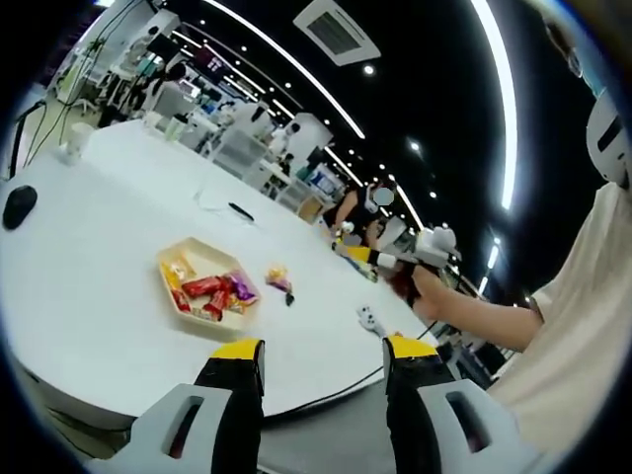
lens-to-point at 326,144 distance (m)	5.46
lens-to-point at 384,335 distance (m)	0.76
lens-to-point at 481,231 distance (m)	3.76
lens-to-point at 475,245 distance (m)	4.23
lens-to-point at 199,192 distance (m)	0.62
lens-to-point at 438,214 distance (m)	4.76
distance from camera to the point at 243,203 (m)	0.87
